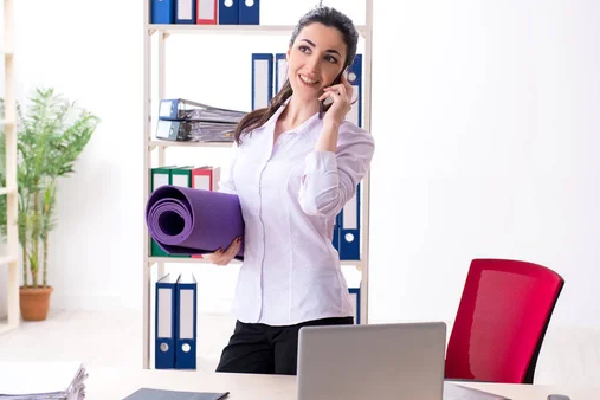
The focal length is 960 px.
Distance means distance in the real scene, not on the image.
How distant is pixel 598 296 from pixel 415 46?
205 centimetres

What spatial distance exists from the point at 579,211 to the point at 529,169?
0.43 meters

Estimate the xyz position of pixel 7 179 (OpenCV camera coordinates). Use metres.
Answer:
(-1.78, -0.13, 5.85)

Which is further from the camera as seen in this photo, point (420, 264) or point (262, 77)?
point (420, 264)

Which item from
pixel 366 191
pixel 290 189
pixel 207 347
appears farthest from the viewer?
pixel 207 347

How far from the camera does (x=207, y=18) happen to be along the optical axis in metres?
3.75

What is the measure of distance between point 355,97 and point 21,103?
3.58 m

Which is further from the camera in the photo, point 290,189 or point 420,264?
point 420,264

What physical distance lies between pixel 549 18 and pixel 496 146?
90 centimetres

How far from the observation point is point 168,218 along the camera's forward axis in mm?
2373

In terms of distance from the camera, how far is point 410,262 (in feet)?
21.2

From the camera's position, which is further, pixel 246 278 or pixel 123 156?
pixel 123 156

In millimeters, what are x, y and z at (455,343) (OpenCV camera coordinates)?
(481, 446, 2963)

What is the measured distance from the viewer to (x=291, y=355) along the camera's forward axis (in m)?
2.42

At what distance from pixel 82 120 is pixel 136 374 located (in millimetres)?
4101

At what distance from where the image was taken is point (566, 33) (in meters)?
6.28

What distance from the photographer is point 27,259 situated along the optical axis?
6.69 metres

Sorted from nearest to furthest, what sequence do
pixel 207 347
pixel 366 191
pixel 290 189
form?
pixel 290 189
pixel 366 191
pixel 207 347

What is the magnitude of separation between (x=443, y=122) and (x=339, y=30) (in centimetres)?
392

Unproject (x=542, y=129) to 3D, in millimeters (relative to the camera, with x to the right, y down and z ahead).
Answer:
(1602, -465, 6318)

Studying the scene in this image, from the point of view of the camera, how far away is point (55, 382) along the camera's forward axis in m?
2.03

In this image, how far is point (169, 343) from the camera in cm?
379

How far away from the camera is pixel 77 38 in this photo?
6.57 meters
